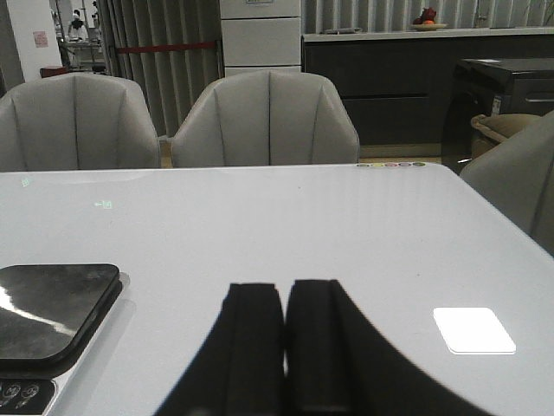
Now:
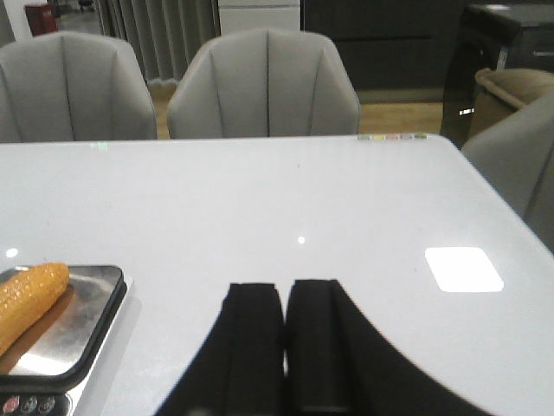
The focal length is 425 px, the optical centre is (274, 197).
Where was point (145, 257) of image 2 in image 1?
[143, 264]
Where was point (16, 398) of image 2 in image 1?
[0, 384]
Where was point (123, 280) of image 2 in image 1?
[118, 279]
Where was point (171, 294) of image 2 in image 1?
[167, 296]
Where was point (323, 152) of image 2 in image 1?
[323, 177]
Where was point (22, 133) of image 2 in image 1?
[28, 166]
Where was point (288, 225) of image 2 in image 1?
[288, 237]
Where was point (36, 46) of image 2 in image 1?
[49, 84]
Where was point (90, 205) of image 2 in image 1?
[90, 221]
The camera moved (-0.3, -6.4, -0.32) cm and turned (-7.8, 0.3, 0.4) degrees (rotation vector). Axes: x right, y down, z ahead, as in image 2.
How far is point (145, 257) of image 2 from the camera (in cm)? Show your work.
Match in image 1: (143, 264)
Lens distortion: small
Without the rotation = (143, 264) rotated by (7.8, -0.3, -0.4) degrees = (142, 207)
Disparity in y = 207 - 257 = -50 px
Pixels from centre = 207 - 197 = 10 px
Depth = (focal length · move down - pixels from centre · move ahead) / disparity = (425 · (-6.4) - 10 · (-0.32)) / (-50) = (-2720 - (-3.2)) / (-50) = -2716.8 / (-50) = 54.3 cm
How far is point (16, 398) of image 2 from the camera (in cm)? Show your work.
Match in image 1: (0, 384)
Lens distortion: small
Without the rotation = (0, 384) rotated by (7.8, -0.3, -0.4) degrees = (11, 321)
Disparity in y = 321 - 398 = -77 px
Pixels from centre = 321 - 197 = 124 px
Depth = (focal length · move down - pixels from centre · move ahead) / disparity = (425 · (-6.4) - 124 · (-0.32)) / (-77) = (-2720 - (-39.68)) / (-77) = -2680.32 / (-77) = 34.8 cm
